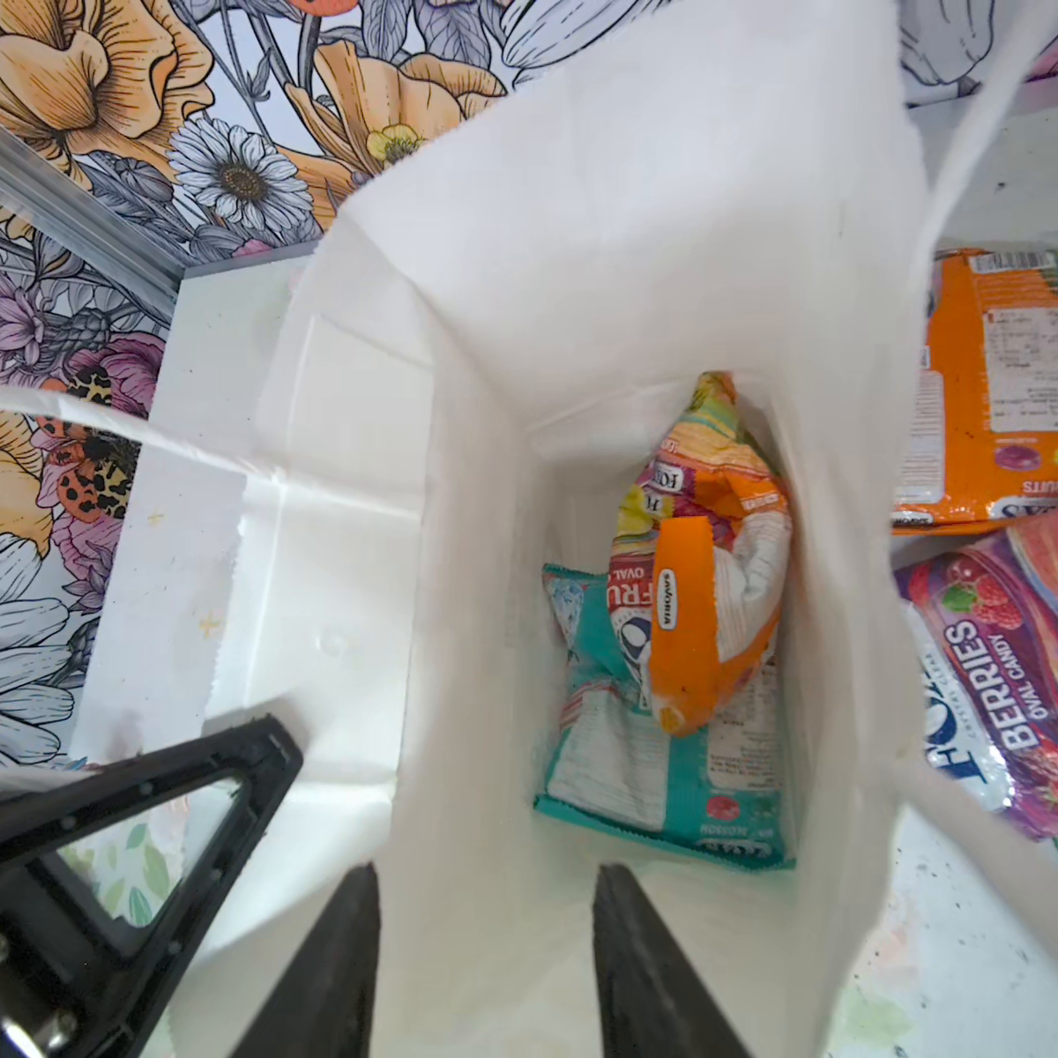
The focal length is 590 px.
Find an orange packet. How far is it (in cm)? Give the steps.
Pixel: (1009, 450)
Opposite edges: (1001, 252), (1004, 522)
Span in pixels = √((1004 − 1001)² + (522 − 252)²) = 270 px
True span ≈ 13.2 cm
Distance = focal length × true span / span in pixels = 590 × 13.2 / 270 = 28.8 cm
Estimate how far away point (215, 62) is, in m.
0.425
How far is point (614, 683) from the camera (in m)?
0.304
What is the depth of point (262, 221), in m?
0.583
